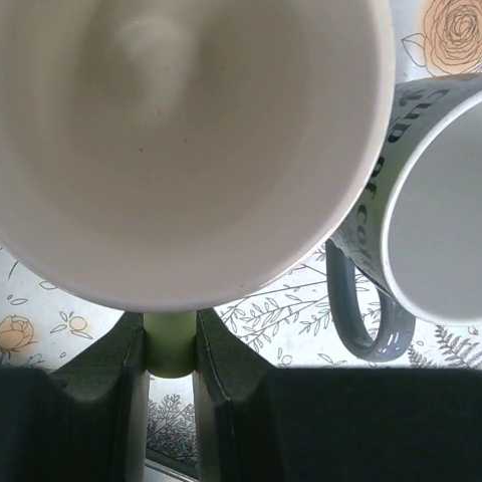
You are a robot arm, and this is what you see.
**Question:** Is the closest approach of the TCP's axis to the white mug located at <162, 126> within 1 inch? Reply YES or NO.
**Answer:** NO

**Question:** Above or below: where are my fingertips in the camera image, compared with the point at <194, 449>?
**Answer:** above

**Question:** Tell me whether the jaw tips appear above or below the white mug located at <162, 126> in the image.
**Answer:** below

